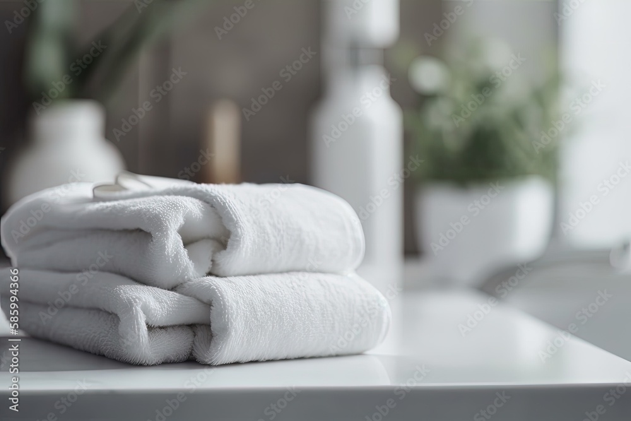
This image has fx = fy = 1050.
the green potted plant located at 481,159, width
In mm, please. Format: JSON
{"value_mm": 124}

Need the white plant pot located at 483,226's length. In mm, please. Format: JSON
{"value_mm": 117}

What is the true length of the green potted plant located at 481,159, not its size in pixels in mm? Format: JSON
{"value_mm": 207}

